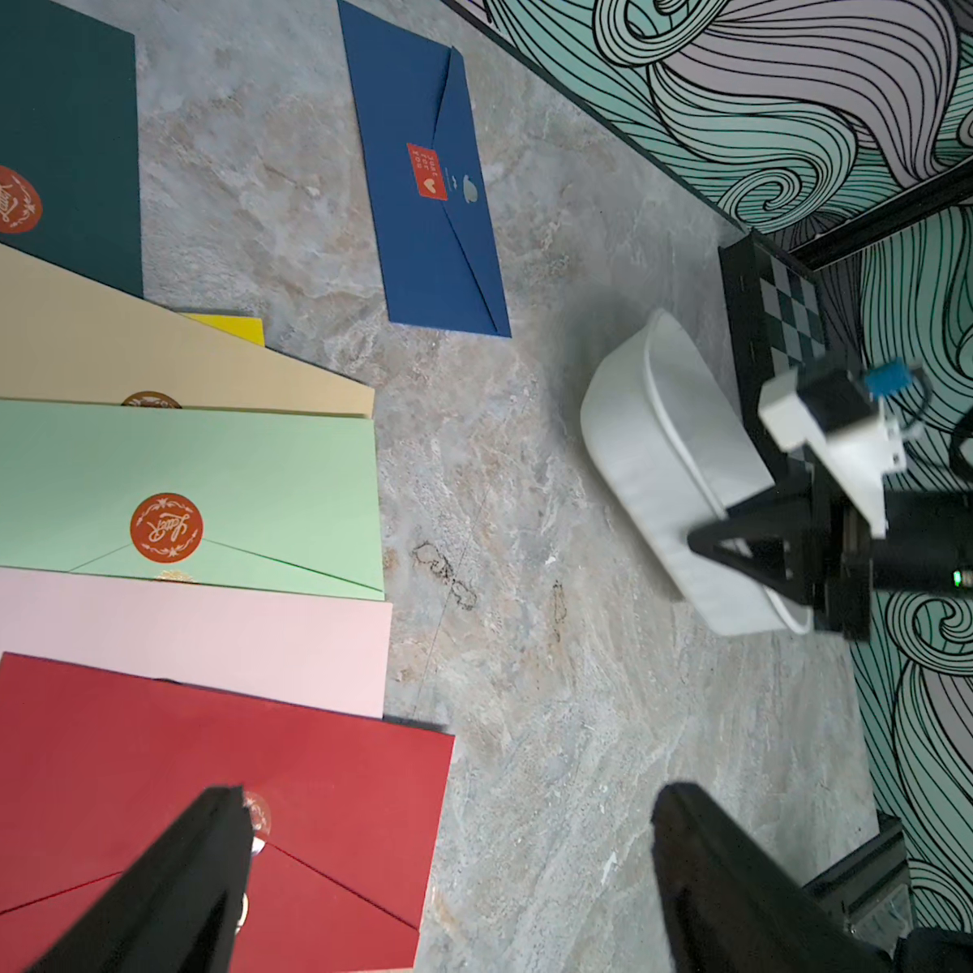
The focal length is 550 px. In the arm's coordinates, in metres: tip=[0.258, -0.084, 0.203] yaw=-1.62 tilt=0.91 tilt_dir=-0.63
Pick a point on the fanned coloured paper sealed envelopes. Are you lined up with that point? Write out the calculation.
Fanned coloured paper sealed envelopes: at (85, 499)
Going straight down, the gripper lands at: (204, 708)
Offset right in the picture ~ -0.058 m
Offset up in the picture ~ 0.085 m
Picture right, in the arm's axes = (cos(yaw), sin(yaw)) = (cos(-1.62), sin(-1.62)) = (-0.049, -0.999)
Picture up, in the arm's axes = (-sin(yaw), cos(yaw)) = (0.999, -0.049)
Move = offset right * picture right + offset up * picture up = -0.058 * (-0.049, -0.999) + 0.085 * (0.999, -0.049) = (0.088, 0.054) m
Target = tip + move = (0.258, -0.084) + (0.088, 0.054) = (0.346, -0.030) m
Distance to move = sqrt(0.088**2 + 0.054**2) = 0.103 m
Lined up (within 0.02 m)? 0.103 >= 0.02, so no
